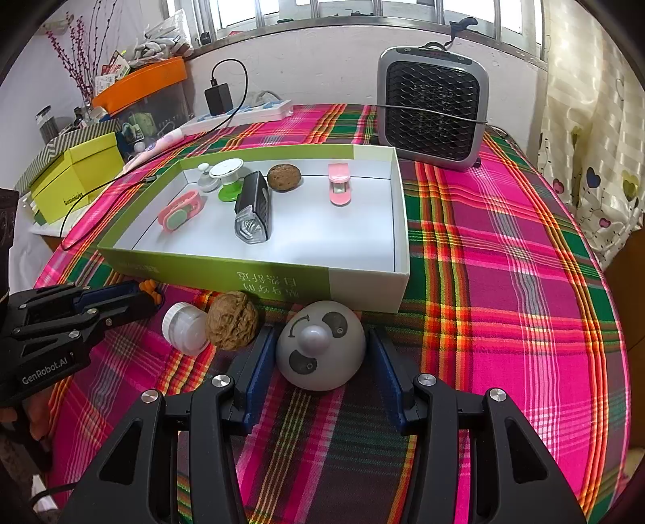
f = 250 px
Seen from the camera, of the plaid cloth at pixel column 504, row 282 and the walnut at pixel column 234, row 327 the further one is the plaid cloth.
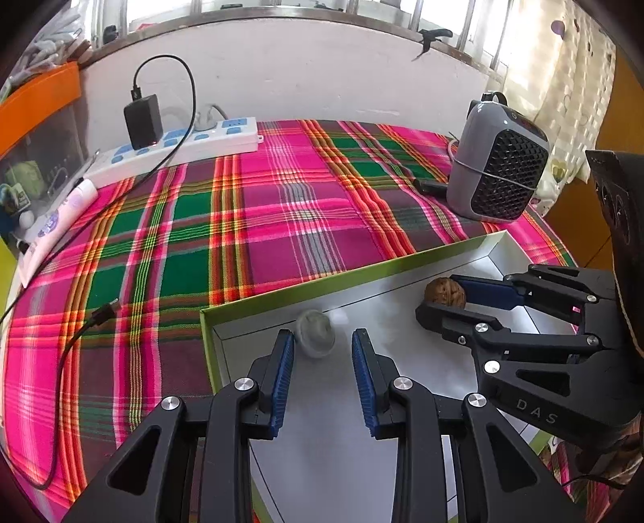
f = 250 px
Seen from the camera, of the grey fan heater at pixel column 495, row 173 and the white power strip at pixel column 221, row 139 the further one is the white power strip.
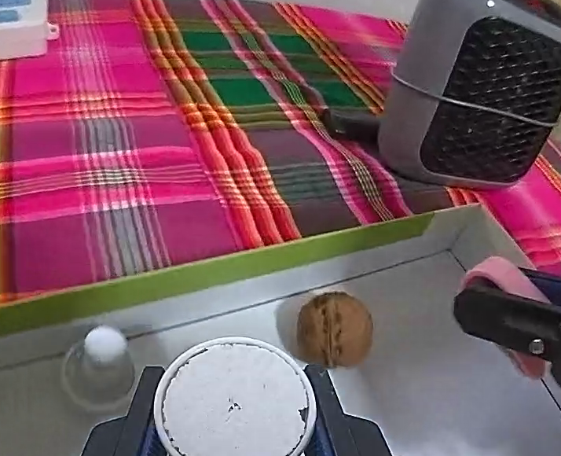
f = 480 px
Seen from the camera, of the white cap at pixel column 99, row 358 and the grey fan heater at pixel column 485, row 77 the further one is the grey fan heater.
